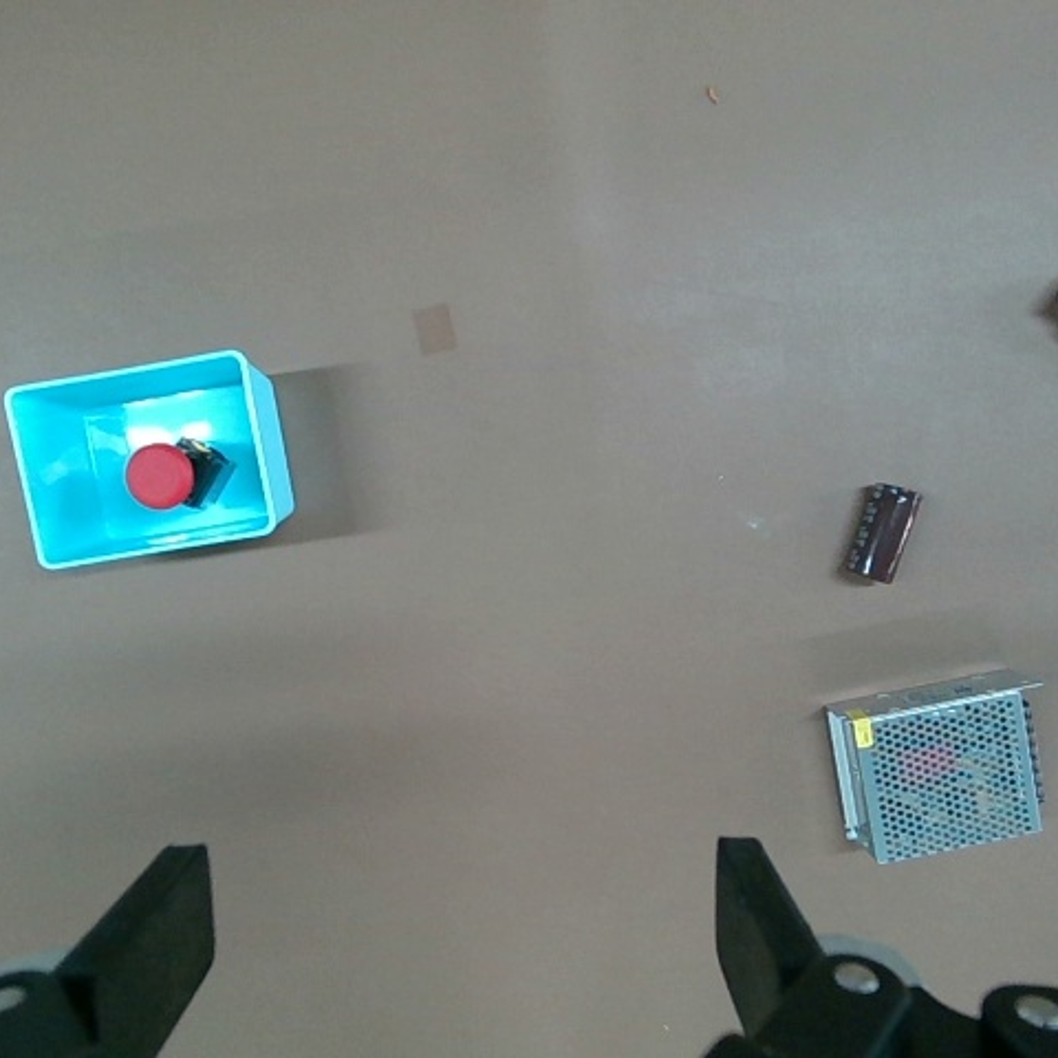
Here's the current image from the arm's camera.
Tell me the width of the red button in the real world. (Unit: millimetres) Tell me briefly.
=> It's about 38 mm across.
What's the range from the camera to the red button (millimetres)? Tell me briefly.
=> I'd estimate 487 mm.
